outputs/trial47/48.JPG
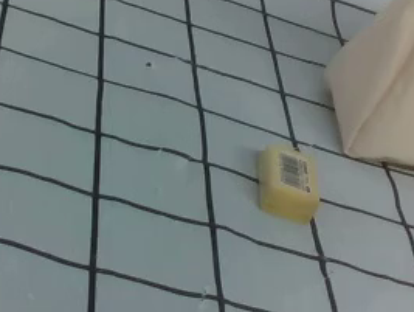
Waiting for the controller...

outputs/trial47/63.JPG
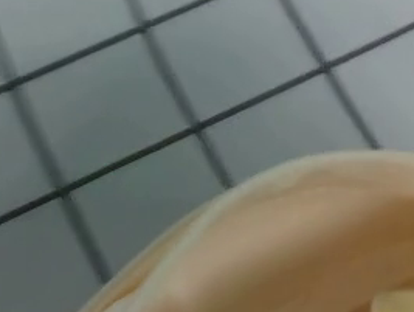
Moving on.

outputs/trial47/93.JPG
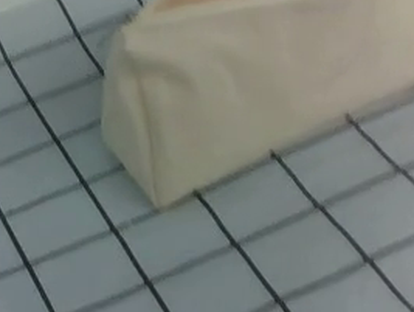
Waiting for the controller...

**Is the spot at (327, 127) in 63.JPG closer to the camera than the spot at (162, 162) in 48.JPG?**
Yes.

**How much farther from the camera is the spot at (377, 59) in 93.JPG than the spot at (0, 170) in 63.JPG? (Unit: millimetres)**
174 millimeters.

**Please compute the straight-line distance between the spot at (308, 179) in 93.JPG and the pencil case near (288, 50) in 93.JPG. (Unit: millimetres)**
82 millimeters.

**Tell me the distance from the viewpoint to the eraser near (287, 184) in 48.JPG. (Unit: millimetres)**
401 millimeters.

